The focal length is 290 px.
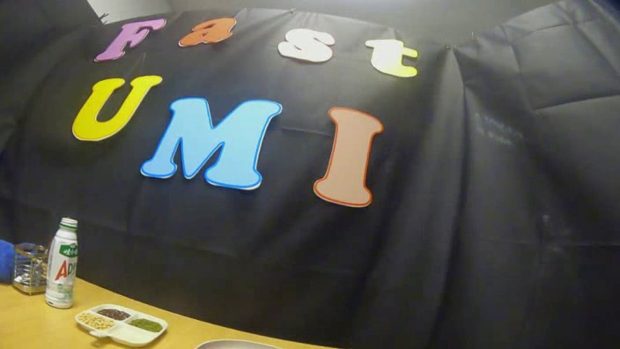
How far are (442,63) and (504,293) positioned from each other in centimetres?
88.4

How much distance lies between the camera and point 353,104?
2.680ft

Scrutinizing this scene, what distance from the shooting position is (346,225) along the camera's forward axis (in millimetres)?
694

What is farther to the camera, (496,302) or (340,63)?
(340,63)

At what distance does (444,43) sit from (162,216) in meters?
1.25

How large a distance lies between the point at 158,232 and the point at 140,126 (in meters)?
0.38

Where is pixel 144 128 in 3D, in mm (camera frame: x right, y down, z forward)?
(-481, -187, 756)

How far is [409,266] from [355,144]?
0.39 metres

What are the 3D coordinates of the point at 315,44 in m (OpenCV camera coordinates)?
(0.022, -0.534, 0.922)

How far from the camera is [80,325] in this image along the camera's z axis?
318 millimetres

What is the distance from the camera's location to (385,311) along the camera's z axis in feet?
2.00

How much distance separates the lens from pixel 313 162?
732mm

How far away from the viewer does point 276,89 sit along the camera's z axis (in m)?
0.82

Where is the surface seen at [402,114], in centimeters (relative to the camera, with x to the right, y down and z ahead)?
(27.1, -21.9, 82.6)

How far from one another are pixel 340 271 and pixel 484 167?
503 mm

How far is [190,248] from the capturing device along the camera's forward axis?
0.64m

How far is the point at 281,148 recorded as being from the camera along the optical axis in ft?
2.42

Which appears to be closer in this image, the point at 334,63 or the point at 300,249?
the point at 300,249

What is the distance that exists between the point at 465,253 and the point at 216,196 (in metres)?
0.64

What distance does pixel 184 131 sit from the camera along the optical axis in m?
0.75
